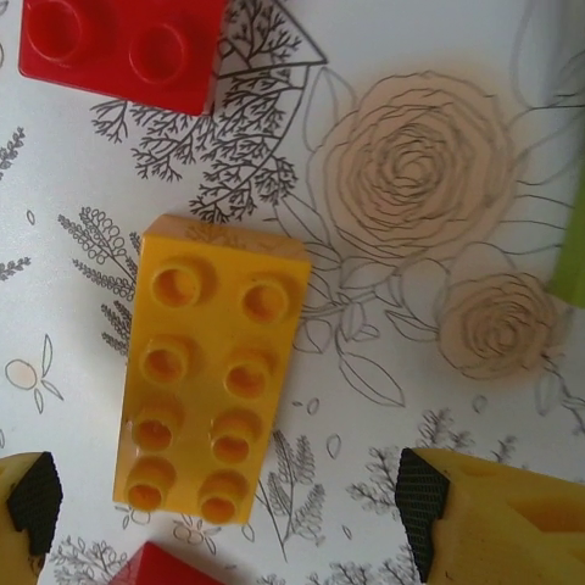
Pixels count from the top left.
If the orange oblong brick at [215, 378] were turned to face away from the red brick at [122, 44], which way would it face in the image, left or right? Right
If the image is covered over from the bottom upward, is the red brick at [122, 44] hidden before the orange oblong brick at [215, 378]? No
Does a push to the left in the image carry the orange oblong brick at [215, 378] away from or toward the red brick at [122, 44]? Toward
